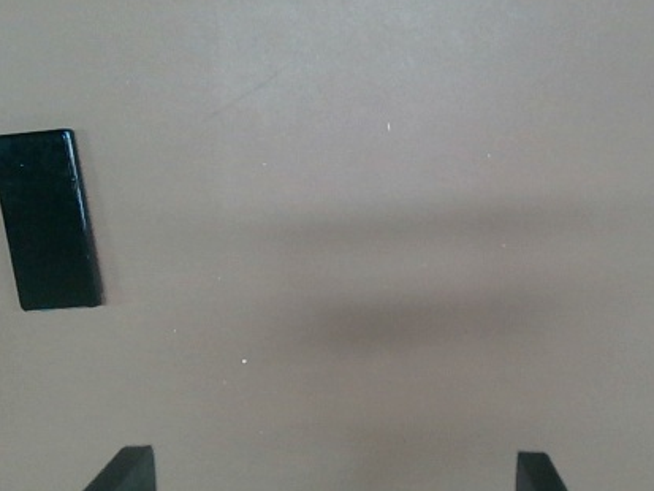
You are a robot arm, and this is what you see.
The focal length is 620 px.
If I'm looking through this camera, how far away is the phone located at (48, 219)?
=> Roughly 55.9 centimetres.
Let me know the depth of pixel (114, 479).
=> Roughly 13.5 centimetres.
Tell me how far into the scene pixel (87, 149) sits, measured from the camera.
=> Roughly 54.9 centimetres.
what depth is pixel (209, 130) at
=> Roughly 53.6 centimetres.
